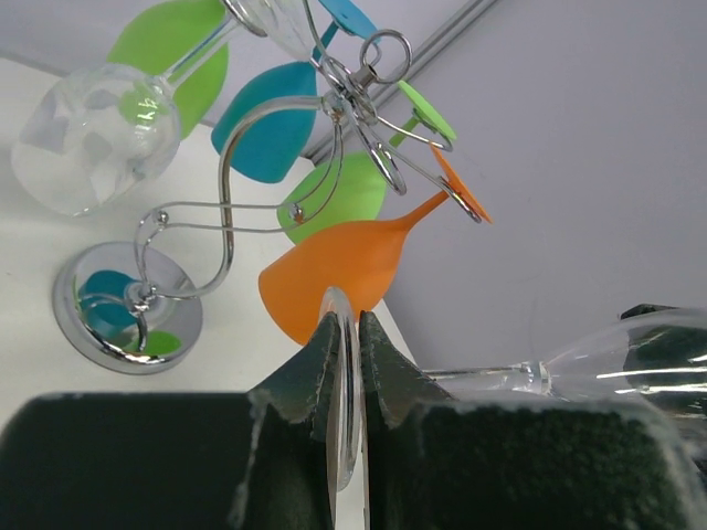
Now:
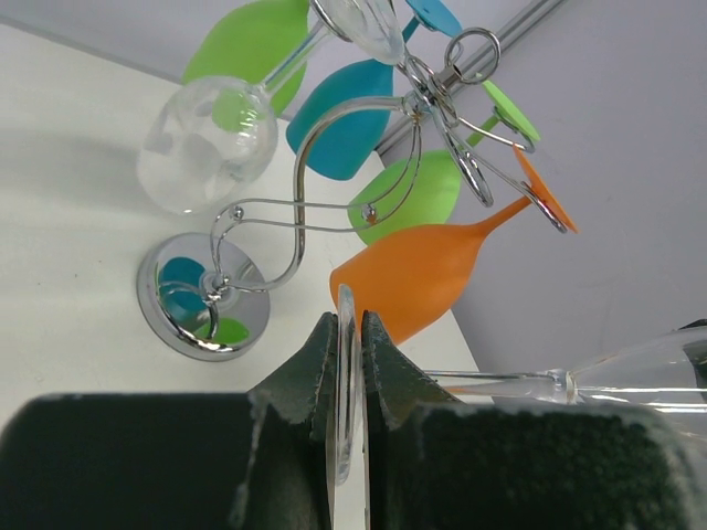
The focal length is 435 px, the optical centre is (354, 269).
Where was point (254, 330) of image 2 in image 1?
[186, 339]
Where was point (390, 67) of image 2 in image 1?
[313, 70]
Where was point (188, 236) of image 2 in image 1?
[109, 245]
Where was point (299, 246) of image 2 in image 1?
[228, 250]
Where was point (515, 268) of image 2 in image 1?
[445, 265]
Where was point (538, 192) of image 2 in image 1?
[454, 186]
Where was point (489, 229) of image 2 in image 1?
[412, 223]
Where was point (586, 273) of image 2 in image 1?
[509, 266]
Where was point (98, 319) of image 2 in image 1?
[8, 337]
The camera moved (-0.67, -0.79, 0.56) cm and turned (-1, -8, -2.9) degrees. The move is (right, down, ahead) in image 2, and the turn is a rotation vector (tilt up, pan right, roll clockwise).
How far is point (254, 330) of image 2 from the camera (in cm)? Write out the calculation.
Same point in image 1: (186, 339)
Lens distortion: small
With the camera's turn undone = (186, 339) rotated by (1, 8, 2.9) degrees = (250, 322)
Shift in y = 322 - 330 = -8 px, too small to triangulate
Depth by eye ≈ 48.1 cm
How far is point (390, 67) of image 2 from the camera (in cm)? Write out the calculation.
Same point in image 1: (313, 70)
Lens distortion: small
With the camera's turn undone = (313, 70) rotated by (1, 8, 2.9) degrees = (384, 61)
Shift in x = 384 - 390 = -6 px, too small to triangulate
Depth by eye ≈ 37.6 cm
